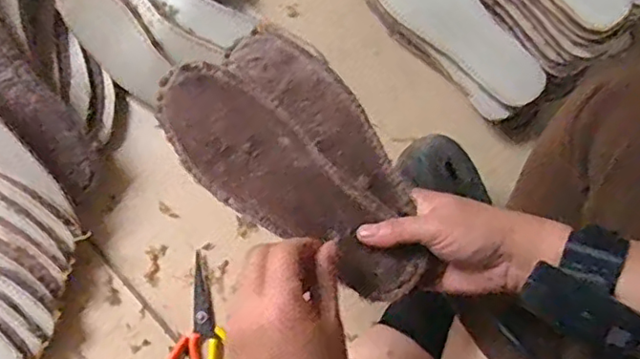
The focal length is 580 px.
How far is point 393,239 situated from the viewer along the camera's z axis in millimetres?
419

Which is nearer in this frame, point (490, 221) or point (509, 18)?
point (490, 221)

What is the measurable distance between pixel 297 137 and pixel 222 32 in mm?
253

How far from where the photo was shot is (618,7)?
592 mm

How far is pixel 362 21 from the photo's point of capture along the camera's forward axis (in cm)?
74.0

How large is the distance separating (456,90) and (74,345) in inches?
20.19

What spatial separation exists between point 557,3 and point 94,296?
58.6 centimetres

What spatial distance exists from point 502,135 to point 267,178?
1.123 feet

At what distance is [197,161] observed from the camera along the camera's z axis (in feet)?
1.470

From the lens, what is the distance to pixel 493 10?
0.682 m

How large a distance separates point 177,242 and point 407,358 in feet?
0.939

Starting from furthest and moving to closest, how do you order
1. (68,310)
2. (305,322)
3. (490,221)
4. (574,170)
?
(68,310), (574,170), (490,221), (305,322)

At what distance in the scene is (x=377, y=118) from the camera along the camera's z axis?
0.721m

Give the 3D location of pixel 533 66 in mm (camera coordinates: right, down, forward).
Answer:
(233, -124, 638)

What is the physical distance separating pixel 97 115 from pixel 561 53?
530 mm

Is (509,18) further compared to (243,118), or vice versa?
(509,18)

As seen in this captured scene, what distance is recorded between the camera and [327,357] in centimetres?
35.8

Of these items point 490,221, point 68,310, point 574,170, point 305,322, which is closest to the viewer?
point 305,322

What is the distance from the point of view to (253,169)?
17.36 inches

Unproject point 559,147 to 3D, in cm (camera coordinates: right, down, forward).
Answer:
(19.2, -2.6, 46.9)

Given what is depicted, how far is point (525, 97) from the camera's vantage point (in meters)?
0.627

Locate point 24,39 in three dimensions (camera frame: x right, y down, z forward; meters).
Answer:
(-0.328, -0.155, 0.649)

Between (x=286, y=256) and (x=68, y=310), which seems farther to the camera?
(x=68, y=310)
